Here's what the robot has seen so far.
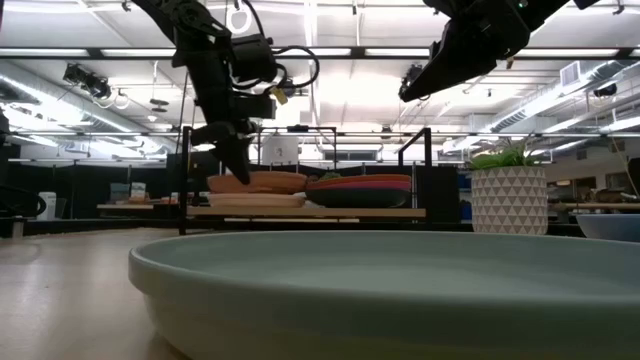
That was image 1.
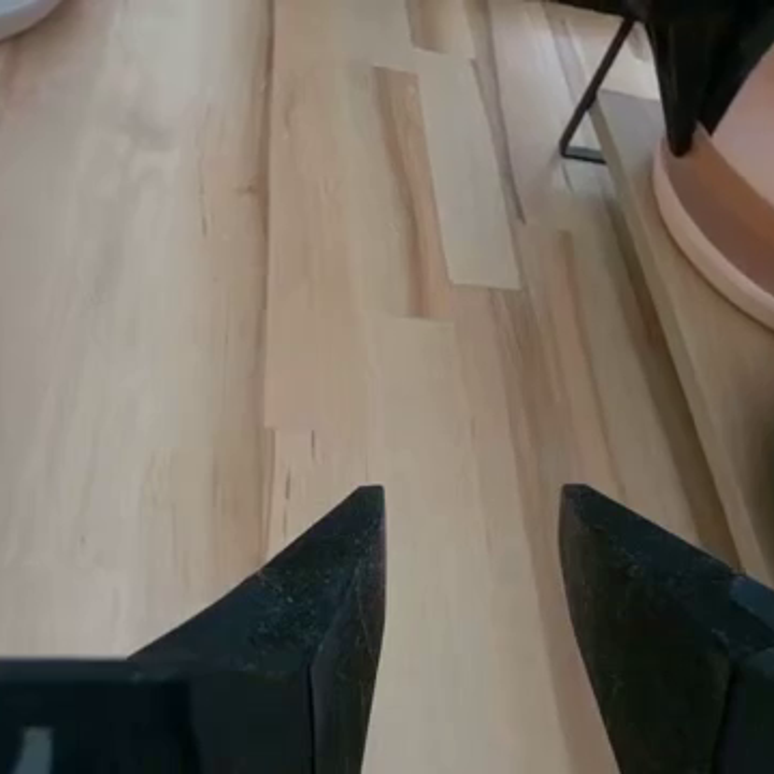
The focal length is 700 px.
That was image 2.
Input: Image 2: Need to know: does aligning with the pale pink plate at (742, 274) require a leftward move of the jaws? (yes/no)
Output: no
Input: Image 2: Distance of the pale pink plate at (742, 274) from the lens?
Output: 32.1 cm
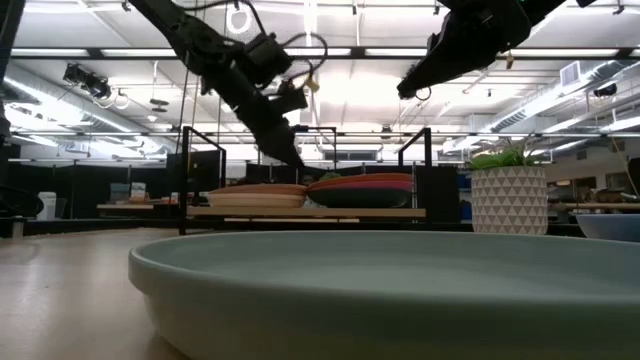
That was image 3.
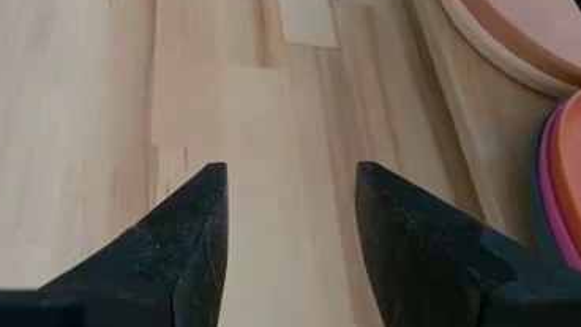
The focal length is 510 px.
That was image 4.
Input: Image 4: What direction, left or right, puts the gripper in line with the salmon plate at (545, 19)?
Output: right
